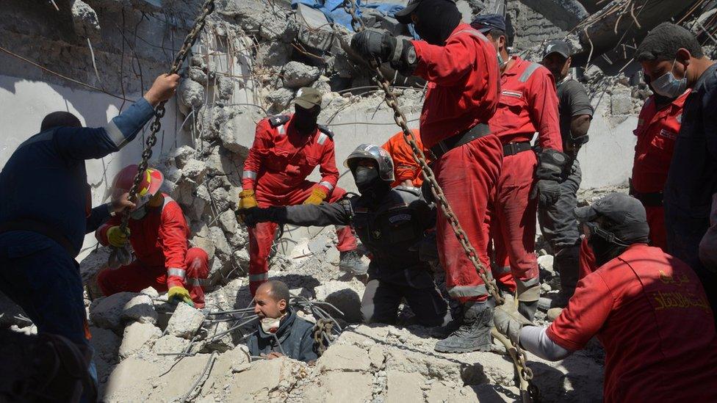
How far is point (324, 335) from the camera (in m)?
4.520
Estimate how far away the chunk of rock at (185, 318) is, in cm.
468.8
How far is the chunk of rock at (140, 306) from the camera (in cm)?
477.3
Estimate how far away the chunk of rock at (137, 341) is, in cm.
454.7
